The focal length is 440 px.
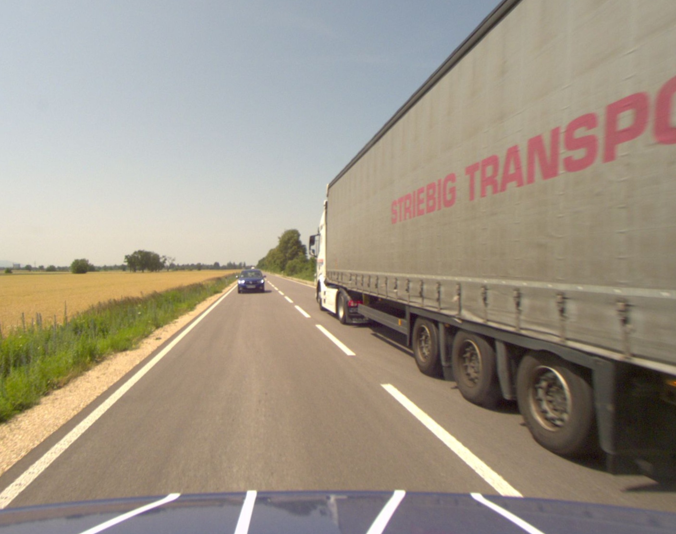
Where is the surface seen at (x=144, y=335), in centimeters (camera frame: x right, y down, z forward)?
(-485, 173, 1029)

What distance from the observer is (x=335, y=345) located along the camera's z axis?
950cm

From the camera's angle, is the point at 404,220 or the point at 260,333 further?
the point at 260,333

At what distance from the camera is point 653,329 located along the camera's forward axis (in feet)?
9.40

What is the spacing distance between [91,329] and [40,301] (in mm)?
22249

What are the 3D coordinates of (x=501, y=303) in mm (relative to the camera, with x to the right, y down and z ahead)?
(1458, 334, 4411)

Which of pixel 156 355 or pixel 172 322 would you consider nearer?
pixel 156 355

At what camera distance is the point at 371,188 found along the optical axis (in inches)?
354

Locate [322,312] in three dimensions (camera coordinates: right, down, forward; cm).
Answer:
(-64, 167, 1621)

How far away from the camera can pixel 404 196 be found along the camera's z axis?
698cm

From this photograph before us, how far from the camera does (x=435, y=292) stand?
20.0 feet

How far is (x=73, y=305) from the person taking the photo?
2294cm

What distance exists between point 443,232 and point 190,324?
31.0 feet

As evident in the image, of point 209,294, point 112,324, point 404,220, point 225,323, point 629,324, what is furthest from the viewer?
point 209,294

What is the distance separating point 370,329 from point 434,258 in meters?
4.03

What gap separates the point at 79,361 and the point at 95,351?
575 mm

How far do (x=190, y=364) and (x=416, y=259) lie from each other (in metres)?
4.21

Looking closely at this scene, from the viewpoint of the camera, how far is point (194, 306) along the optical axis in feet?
57.8

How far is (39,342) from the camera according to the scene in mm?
7302

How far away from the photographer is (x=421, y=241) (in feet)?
20.5

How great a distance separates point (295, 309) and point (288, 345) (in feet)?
24.9

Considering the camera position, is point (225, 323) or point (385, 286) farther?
point (225, 323)

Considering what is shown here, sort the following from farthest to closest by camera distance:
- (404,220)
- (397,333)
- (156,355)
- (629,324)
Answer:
(156,355) → (397,333) → (404,220) → (629,324)
